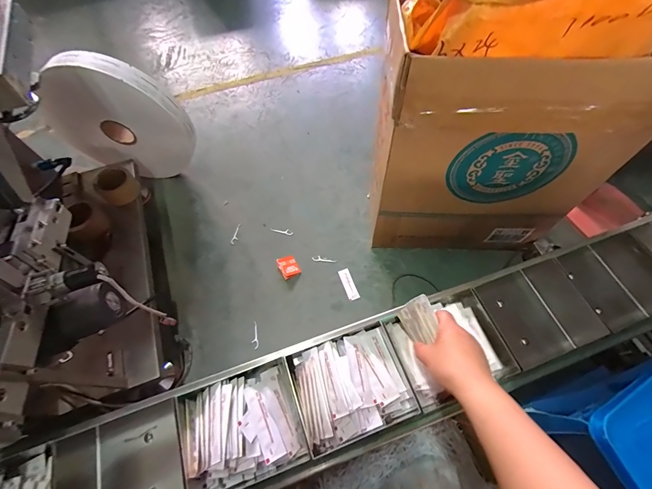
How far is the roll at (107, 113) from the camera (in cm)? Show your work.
Edges: (39, 69), (192, 156)
Actual span ≈ 51.6 cm
Span in the image = √((192 - 39)² + (156 - 69)²) = 176 px
Focal length ≈ 310 px
Distance = focal length · actual span / span in the image = 310 · 51.6 / 176 = 90.9 cm
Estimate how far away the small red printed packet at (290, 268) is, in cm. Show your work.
Edges: (281, 257), (292, 278)
Actual span ≈ 6.8 cm
Span in the image = √((292 - 281)² + (278 - 257)²) = 24 px
Distance = focal length · actual span / span in the image = 310 · 6.8 / 24 = 87.8 cm
